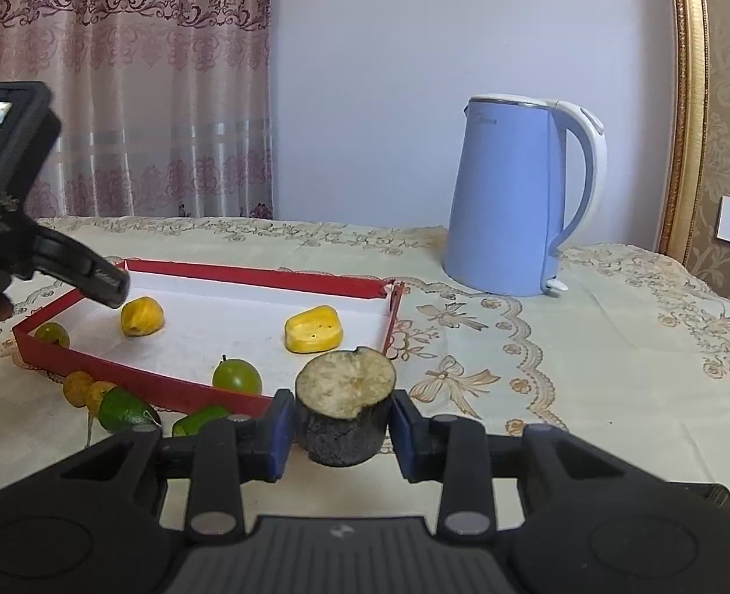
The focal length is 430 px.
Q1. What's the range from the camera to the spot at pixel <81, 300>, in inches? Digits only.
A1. 15.1

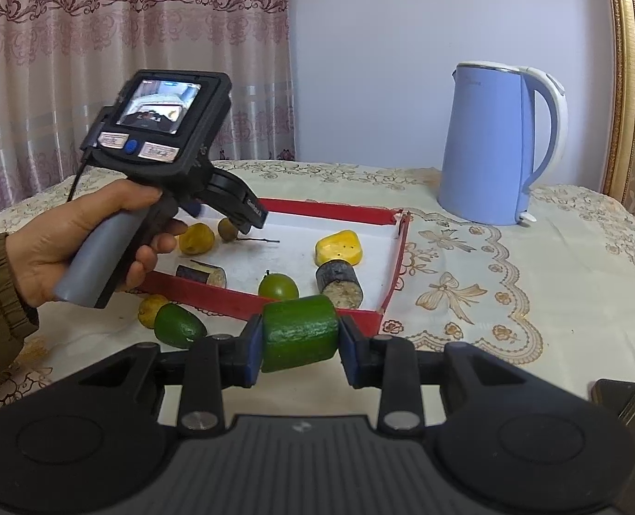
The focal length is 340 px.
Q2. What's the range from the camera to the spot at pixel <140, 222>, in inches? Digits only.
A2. 8.6

